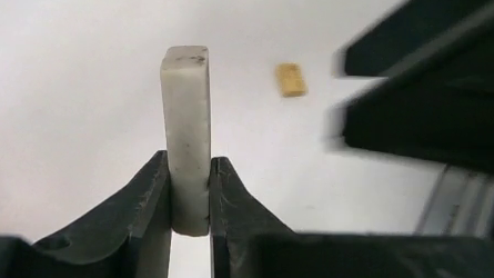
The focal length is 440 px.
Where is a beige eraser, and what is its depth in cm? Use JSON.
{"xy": [289, 73], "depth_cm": 43.4}
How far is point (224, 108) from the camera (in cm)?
41.6
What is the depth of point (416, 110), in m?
0.12
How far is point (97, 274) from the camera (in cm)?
5.0
